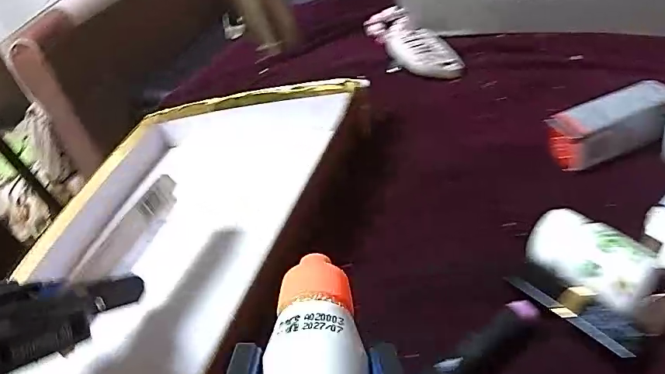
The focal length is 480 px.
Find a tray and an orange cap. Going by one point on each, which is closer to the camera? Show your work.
Tray: at (212, 166), depth ≈ 38.5 cm
Orange cap: at (316, 285), depth ≈ 12.6 cm
Compare the depths: 12.6 < 38.5
Closer: orange cap
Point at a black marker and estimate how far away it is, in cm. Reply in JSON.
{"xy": [476, 344], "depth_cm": 19.2}
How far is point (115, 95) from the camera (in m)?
1.36
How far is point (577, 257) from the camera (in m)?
0.19
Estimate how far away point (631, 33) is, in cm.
33.2
